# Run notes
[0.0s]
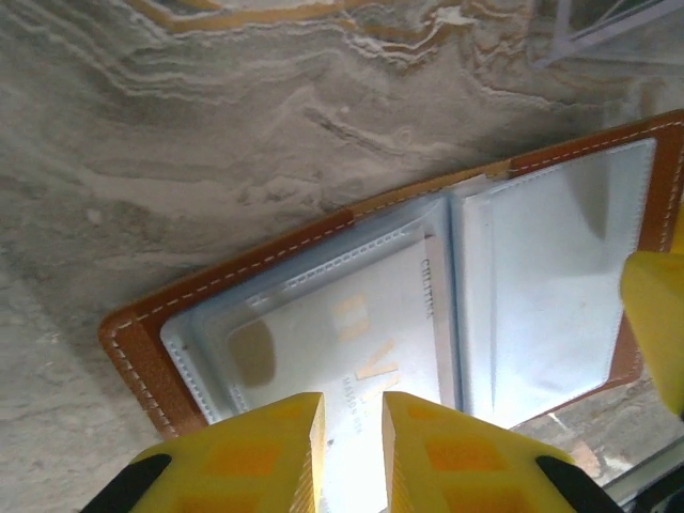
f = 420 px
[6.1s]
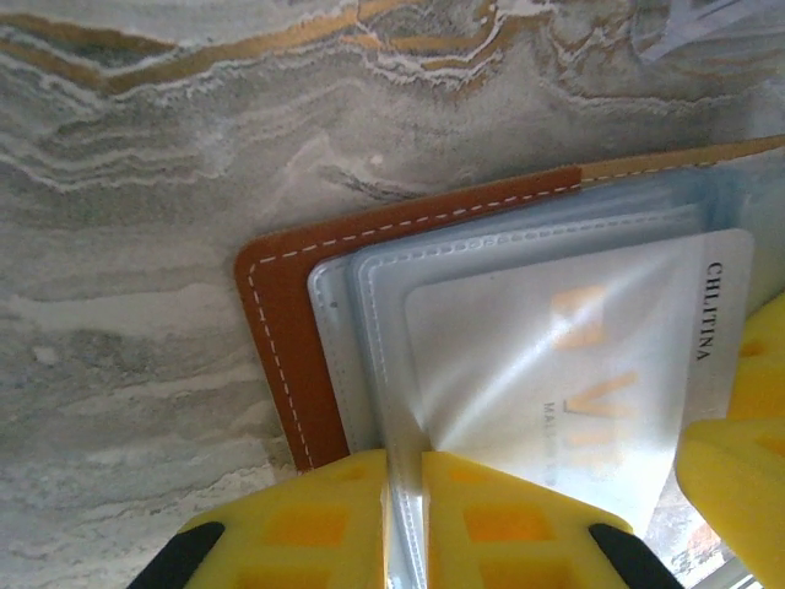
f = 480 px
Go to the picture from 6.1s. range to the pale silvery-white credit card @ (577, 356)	8.5 centimetres
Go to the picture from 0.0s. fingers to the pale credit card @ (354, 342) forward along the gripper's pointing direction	1.7 centimetres
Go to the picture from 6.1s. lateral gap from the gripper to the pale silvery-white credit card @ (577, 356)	Right 3.0 centimetres
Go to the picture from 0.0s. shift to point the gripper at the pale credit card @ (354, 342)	Right 0.0 centimetres, up 0.7 centimetres
